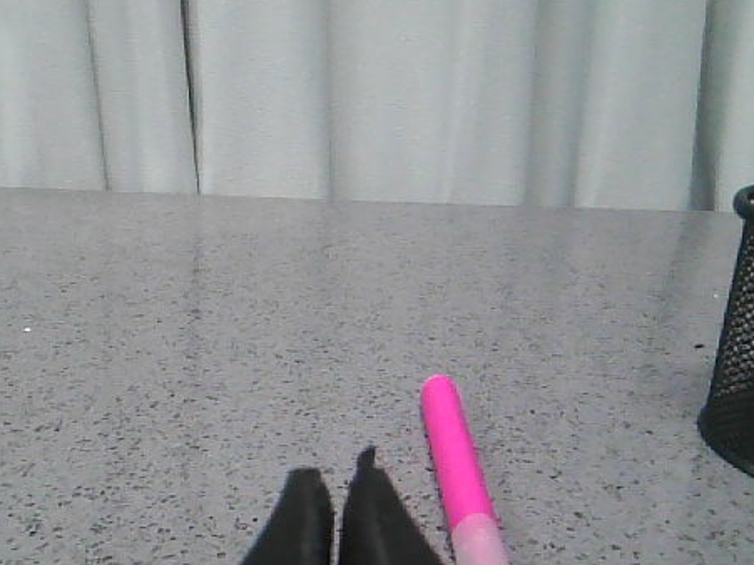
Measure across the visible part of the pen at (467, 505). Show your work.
True span ≈ 1.4 cm
Edge pixels: (446, 512), (488, 500)
Span in pixels = √((488 − 446)² + (512 − 500)²) = 44 px
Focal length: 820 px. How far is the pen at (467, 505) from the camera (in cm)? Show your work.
Depth = focal length × true span / span in pixels = 820 × 1.4 / 44 = 26.1 cm
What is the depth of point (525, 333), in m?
0.424
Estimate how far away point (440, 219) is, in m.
0.620
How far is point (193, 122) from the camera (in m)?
0.650
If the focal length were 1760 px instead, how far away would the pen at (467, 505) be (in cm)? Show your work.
Depth = focal length × true span / span in pixels = 1760 × 1.4 / 44 = 56.0 cm
